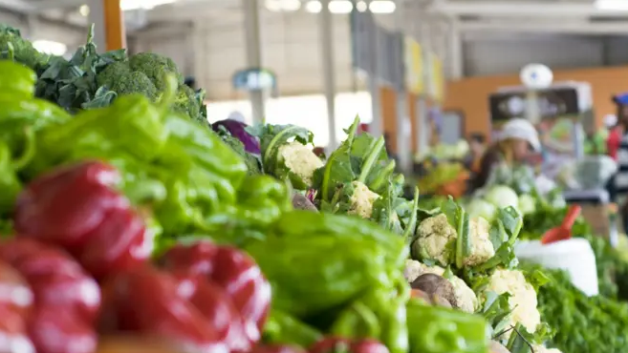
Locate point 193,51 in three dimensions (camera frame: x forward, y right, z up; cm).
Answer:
(2570, -309, 323)

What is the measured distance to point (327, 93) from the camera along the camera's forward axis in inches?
389

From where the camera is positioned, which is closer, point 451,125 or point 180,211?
point 180,211

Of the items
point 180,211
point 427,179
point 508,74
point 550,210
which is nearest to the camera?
point 180,211

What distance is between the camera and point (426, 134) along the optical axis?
54.1ft

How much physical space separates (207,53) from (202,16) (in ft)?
3.28

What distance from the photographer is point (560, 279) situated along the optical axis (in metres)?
4.00

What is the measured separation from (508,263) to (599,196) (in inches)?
227

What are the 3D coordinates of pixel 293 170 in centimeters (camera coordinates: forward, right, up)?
(281, -6, 2)

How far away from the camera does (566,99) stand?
9270mm

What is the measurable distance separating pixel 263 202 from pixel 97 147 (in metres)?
0.30

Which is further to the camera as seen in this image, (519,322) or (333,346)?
(519,322)

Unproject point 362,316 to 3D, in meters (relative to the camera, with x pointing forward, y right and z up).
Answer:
(1.37, 0.07, -0.19)

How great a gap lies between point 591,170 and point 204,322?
805 centimetres

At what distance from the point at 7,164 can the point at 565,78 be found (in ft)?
75.7

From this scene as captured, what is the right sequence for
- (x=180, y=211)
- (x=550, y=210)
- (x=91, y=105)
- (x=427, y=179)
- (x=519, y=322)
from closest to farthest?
1. (x=180, y=211)
2. (x=91, y=105)
3. (x=519, y=322)
4. (x=550, y=210)
5. (x=427, y=179)

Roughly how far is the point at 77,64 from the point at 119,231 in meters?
1.35

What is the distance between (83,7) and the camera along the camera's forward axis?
59.4 feet

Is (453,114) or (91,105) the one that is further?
(453,114)

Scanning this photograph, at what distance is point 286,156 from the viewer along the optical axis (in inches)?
111

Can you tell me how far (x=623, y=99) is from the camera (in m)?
9.12

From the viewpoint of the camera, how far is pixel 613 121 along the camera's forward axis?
1550 centimetres

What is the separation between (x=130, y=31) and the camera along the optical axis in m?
25.3
